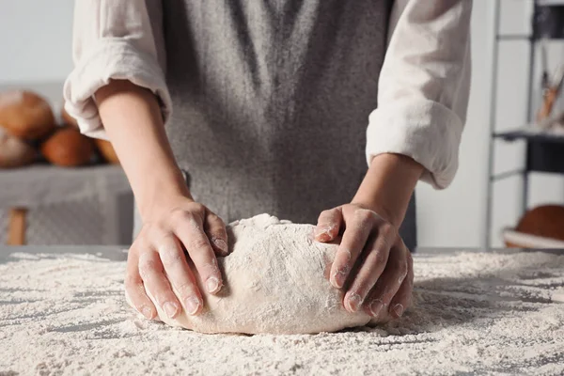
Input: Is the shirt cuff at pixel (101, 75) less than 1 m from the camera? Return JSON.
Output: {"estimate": false}
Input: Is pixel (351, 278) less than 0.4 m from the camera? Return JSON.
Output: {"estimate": false}
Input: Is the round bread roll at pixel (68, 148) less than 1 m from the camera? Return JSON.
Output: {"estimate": false}
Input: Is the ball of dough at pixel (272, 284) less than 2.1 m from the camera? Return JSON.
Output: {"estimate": true}
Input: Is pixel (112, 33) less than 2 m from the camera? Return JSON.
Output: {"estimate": true}
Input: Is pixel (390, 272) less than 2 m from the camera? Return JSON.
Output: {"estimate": true}
